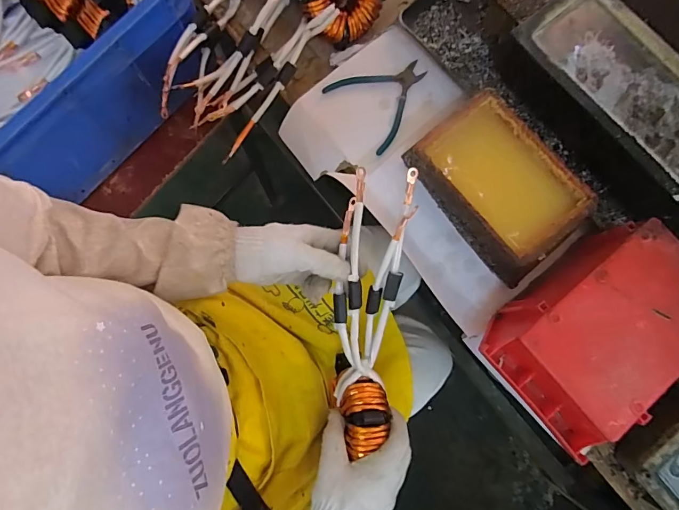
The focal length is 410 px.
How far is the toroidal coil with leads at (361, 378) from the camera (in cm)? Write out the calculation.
Endpoints: (407, 170), (376, 450)
Physical size ~ 30.6 cm
Size in pixels = sqrt((407 - 376)**2 + (450 - 170)**2) = 282 px
Depth = focal length * physical size / size in pixels = 410 * 30.6 / 282 = 44.5 cm
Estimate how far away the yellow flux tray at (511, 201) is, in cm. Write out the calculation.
Endpoints: (438, 123), (558, 246)
Physical size ~ 22.3 cm
Size in pixels = sqrt((558 - 438)**2 + (246 - 123)**2) = 172 px
Depth = focal length * physical size / size in pixels = 410 * 22.3 / 172 = 53.2 cm
